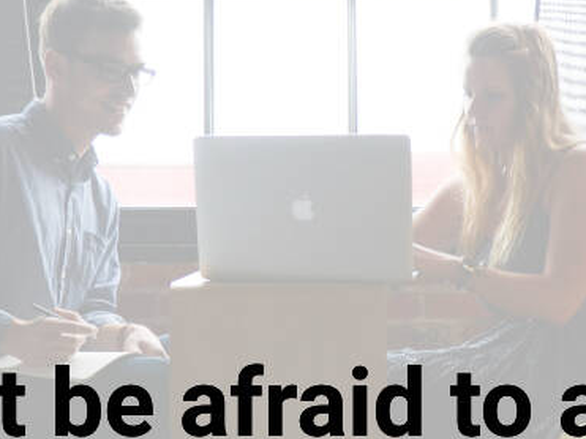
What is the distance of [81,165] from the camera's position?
2254mm

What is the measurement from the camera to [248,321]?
1.89 metres

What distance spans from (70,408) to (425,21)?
153 centimetres

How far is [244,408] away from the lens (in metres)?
1.90

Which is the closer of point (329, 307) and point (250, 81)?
point (329, 307)

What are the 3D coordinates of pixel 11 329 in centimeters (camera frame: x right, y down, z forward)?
(-43, 17, 191)

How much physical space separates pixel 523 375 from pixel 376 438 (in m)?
0.36

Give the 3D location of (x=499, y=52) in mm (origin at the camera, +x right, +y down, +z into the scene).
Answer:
(381, -306, 2278)

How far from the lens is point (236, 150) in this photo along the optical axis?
6.32 ft

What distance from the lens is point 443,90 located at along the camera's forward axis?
3.13 m

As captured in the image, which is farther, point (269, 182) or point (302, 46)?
point (302, 46)

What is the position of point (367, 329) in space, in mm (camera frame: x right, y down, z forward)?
(114, 168, 1898)

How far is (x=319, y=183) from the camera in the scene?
191 cm

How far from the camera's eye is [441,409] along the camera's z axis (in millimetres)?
2149

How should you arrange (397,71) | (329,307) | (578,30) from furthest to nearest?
1. (397,71)
2. (578,30)
3. (329,307)

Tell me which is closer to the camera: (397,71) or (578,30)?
(578,30)

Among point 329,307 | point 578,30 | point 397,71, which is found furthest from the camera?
point 397,71

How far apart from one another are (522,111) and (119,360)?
2.81 ft

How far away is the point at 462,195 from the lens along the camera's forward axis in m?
2.57

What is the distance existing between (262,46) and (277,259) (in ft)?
4.35

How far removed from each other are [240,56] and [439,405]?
4.22 feet

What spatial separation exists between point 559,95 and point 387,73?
0.87 m

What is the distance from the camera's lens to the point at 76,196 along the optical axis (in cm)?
229
